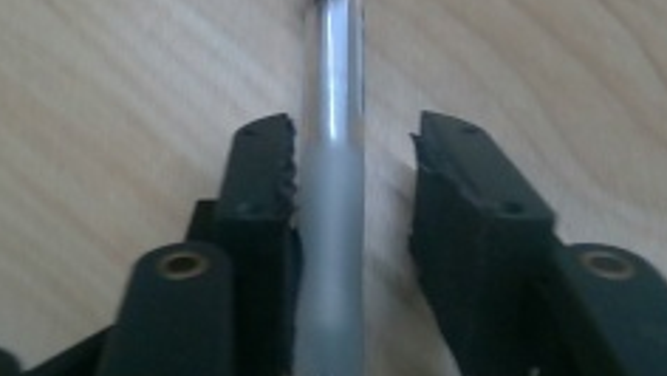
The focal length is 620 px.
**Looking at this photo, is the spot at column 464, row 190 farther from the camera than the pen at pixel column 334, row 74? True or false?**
false

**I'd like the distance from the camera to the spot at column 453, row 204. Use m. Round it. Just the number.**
0.08

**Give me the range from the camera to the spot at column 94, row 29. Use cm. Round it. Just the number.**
13

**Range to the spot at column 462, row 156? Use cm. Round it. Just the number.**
8

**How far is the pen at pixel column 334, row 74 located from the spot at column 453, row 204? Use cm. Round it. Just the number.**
3

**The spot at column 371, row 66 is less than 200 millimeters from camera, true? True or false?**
true

